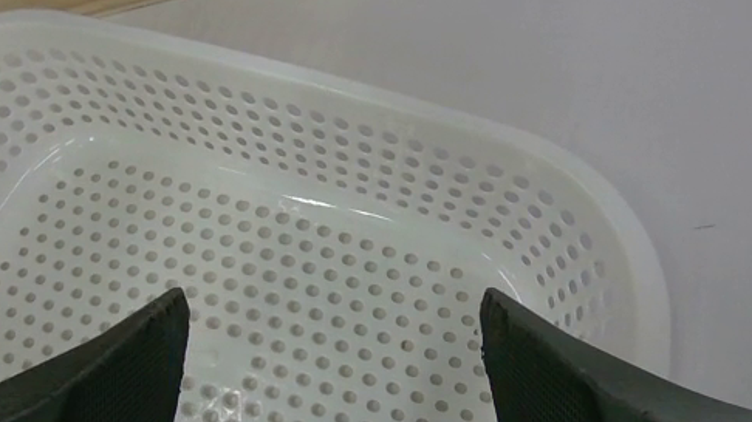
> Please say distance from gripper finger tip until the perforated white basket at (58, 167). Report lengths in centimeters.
26.2 cm.
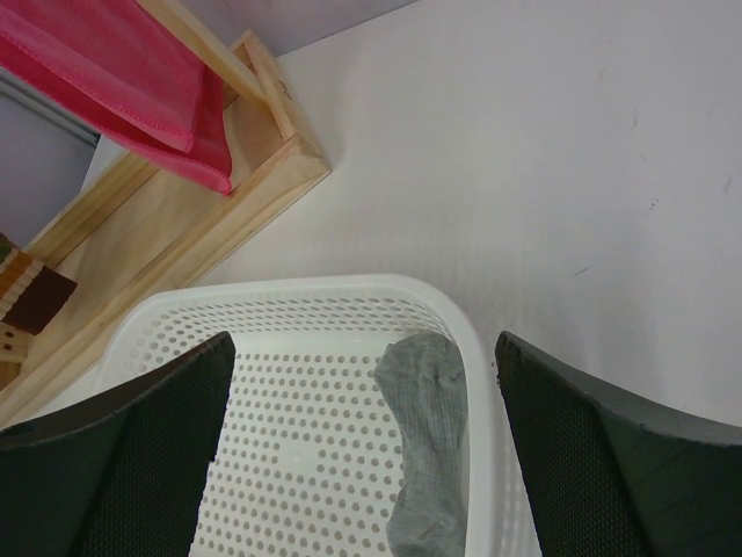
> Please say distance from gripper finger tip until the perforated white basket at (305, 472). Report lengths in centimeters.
25.0 cm.
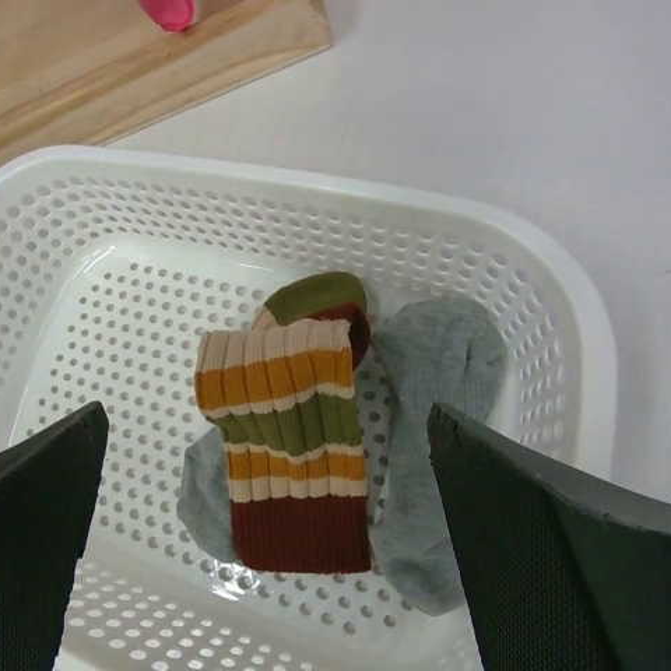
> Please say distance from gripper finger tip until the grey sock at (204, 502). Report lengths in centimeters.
16.8 cm.
